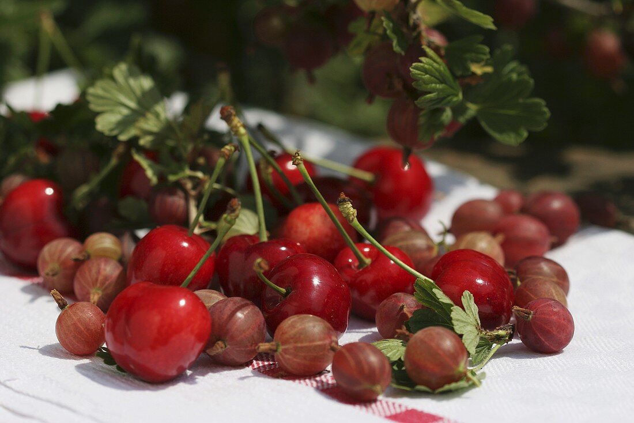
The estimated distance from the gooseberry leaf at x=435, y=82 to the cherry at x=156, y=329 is 9.8 centimeters.
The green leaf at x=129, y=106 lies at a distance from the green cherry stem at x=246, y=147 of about 5.5 centimeters.
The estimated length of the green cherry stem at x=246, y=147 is 3.6 centimeters.
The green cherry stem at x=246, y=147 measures 0.2 centimeters across.
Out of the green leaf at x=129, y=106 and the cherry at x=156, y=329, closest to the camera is the cherry.
